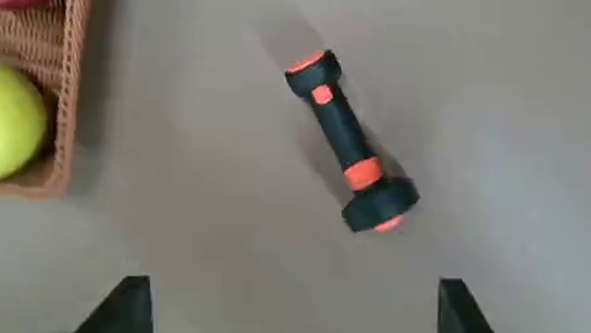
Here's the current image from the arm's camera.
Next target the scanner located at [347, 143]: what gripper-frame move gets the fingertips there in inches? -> right: 1.0 / up: 0.0 / forward: 11.0
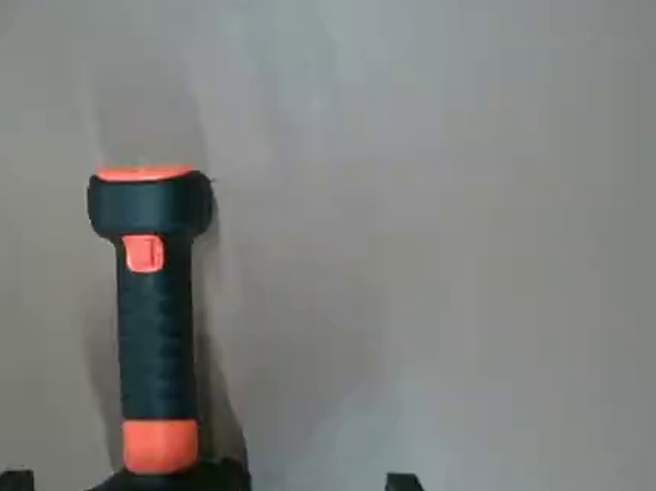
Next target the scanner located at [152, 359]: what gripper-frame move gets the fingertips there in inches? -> left: 1.2 / up: 0.5 / forward: 3.4
